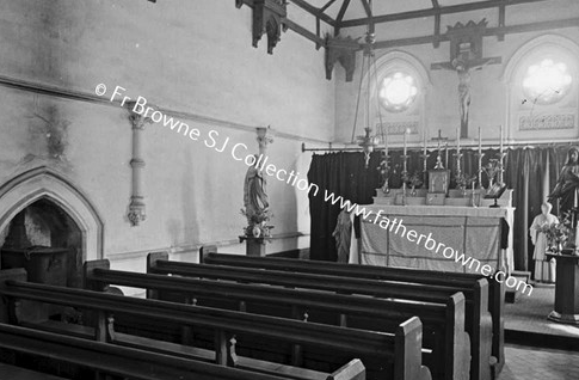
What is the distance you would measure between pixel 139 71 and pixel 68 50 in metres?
1.05

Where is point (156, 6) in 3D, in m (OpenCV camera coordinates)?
(-1.77, -2.45, 7.26)

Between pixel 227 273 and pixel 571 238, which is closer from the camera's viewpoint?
pixel 227 273

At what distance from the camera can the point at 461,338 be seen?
3.26 m

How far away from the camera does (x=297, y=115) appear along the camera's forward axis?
1060 centimetres

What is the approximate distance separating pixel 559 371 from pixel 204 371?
3.98 meters

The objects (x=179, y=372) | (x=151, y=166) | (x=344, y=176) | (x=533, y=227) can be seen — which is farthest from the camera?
(x=344, y=176)

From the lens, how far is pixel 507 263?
7.88 meters

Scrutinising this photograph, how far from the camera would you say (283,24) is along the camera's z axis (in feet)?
32.5

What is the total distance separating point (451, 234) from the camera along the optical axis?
311 inches

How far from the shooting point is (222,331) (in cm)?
272

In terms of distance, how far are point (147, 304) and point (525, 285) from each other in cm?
628

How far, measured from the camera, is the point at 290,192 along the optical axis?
1043cm

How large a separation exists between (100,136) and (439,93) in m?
7.16

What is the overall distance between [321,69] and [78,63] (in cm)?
630

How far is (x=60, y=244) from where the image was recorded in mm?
6270

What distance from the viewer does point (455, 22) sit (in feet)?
35.6

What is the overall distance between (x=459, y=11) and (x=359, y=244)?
550 centimetres

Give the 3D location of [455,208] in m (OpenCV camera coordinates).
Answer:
(2.50, 0.28, 7.98)

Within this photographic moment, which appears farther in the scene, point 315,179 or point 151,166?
point 315,179

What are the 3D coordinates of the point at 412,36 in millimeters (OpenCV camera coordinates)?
(2612, -3258, 11252)

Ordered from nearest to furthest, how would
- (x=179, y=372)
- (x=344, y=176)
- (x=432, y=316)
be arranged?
(x=179, y=372), (x=432, y=316), (x=344, y=176)
